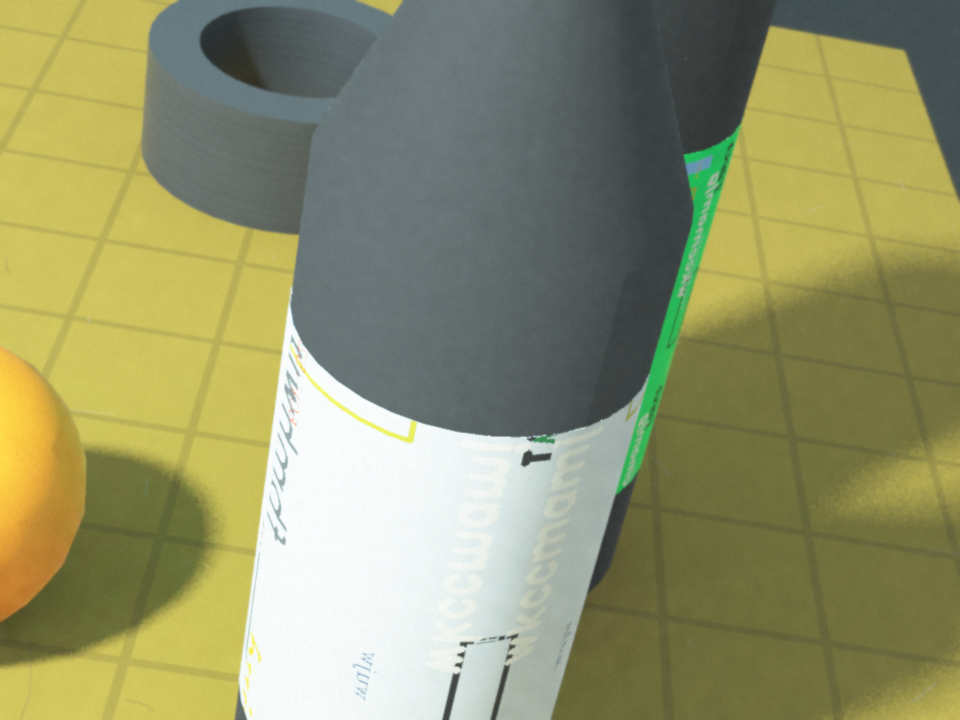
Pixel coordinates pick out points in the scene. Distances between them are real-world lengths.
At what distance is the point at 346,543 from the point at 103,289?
27.9 cm

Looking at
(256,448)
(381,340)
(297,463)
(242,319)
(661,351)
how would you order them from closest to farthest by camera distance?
(381,340)
(297,463)
(661,351)
(256,448)
(242,319)

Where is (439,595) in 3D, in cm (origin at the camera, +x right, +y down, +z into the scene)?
(-0.8, 4.8, 35.4)

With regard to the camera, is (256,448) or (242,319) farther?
(242,319)

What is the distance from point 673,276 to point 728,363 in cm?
30.6

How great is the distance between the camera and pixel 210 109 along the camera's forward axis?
631mm

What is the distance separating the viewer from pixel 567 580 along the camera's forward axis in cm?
36.8

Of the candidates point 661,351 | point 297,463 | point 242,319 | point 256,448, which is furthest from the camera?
point 242,319

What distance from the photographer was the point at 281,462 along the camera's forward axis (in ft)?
1.193

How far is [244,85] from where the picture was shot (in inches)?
25.24

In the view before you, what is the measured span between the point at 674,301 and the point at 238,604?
15.1 centimetres

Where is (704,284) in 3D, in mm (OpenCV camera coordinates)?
(87, -29, 677)

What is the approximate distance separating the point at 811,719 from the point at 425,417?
0.218 m

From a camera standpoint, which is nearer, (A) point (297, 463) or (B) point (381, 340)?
(B) point (381, 340)

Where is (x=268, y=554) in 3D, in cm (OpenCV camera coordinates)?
(-4.6, 4.2, 37.9)

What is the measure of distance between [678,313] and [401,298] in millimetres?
167

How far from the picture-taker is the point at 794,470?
0.590 metres

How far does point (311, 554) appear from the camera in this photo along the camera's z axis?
361 millimetres

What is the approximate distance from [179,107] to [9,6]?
0.169 meters

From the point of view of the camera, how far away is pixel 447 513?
0.341 metres

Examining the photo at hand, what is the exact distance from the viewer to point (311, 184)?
1.083 ft

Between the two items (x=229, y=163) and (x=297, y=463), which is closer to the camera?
(x=297, y=463)

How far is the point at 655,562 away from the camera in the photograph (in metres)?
0.539
